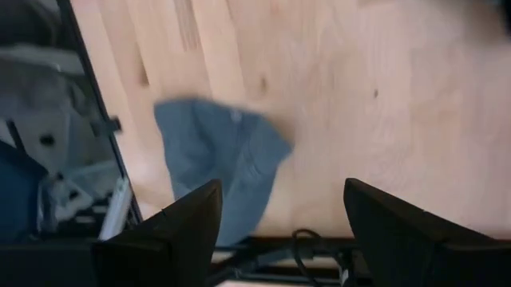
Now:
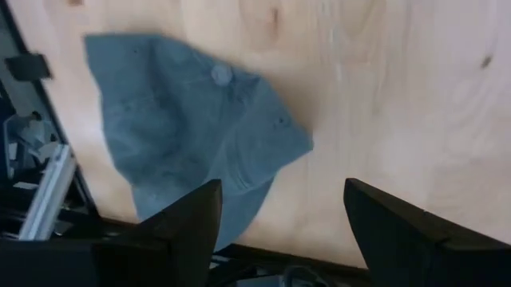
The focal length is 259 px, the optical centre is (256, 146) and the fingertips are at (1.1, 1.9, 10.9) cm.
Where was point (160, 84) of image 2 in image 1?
[199, 127]
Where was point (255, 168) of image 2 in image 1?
[263, 164]
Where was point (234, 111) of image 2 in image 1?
[245, 137]
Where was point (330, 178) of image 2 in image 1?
[311, 176]
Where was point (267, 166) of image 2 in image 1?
[269, 161]
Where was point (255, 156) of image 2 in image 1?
[262, 156]
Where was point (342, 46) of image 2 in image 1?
[302, 93]
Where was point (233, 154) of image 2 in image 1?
[248, 160]
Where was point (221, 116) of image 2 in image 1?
[237, 142]
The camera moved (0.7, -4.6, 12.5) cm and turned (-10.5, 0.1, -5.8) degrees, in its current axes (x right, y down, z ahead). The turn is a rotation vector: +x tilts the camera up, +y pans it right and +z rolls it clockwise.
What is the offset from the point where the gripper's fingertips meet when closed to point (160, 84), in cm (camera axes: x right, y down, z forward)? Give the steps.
Match in image 1: (199, 127)
Lens distortion: small
With the camera's turn undone = (199, 127) rotated by (10.5, -0.1, 5.8) degrees = (201, 72)
Disparity in x = 201 − 160 = 41 px
Pixels from centre = 201 − 256 = -55 px
Depth = (focal length × move right − pixels from centre × move ahead) / disparity = (259 × 0.7 − (-55) × 12.5) / 41 = (181.3 − (-687.5)) / 41 = 868.8 / 41 = 21.2 cm
Right of the camera = (x − centre x) × depth / focal length = (160 − 256) × 21.2 / 259 = -7.9 cm
Down from the camera = (y − centre y) × depth / focal length = (84 − 146) × 21.2 / 259 = -5.1 cm
Offset = (right, down, depth) − fingertips = (-7.9, -5.1, 21.2) − (1.1, 1.9, 10.9) = (-9.0, -7.0, 10.3) cm
Would closing now pinch that exact spot? no
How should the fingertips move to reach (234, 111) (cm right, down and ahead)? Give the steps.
Match in image 1: (245, 137)
Lens distortion: small
With the camera's turn undone = (245, 137) rotated by (10.5, -0.1, 5.8) degrees = (248, 88)
Disparity in y = 88 − 111 = -23 px
Pixels from centre = 88 − 146 = -58 px
Depth = (focal length × move down − pixels from centre × move ahead) / disparity = (259 × (-4.6) − (-58) × 12.5) / (-23) = (-1191.4 − (-725)) / (-23) = -466.4 / (-23) = 20.3 cm
Right of the camera = (x − centre x) × depth / focal length = (234 − 256) × 20.3 / 259 = -1.7 cm
Down from the camera = (y − centre y) × depth / focal length = (111 − 146) × 20.3 / 259 = -2.7 cm
Offset = (right, down, depth) − fingertips = (-1.7, -2.7, 20.3) − (1.1, 1.9, 10.9) = (-2.8, -4.6, 9.4) cm
Would closing now pinch that exact spot? no
